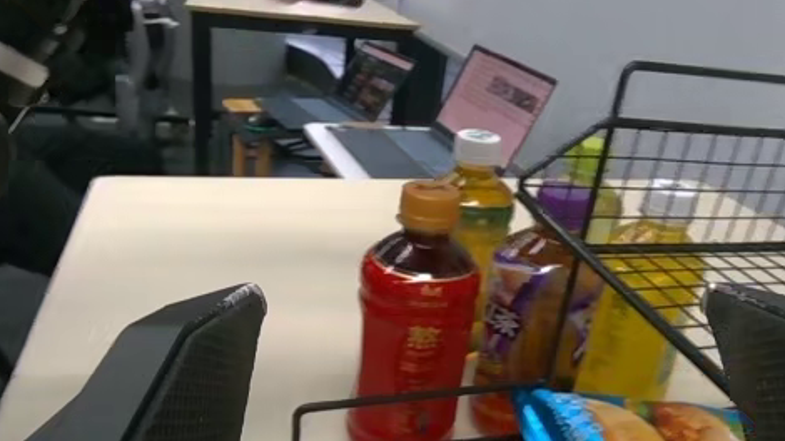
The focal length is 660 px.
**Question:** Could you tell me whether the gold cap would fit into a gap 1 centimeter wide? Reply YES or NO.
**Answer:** NO.

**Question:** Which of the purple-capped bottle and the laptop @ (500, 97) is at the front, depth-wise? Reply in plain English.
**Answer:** The purple-capped bottle is the nearer one.

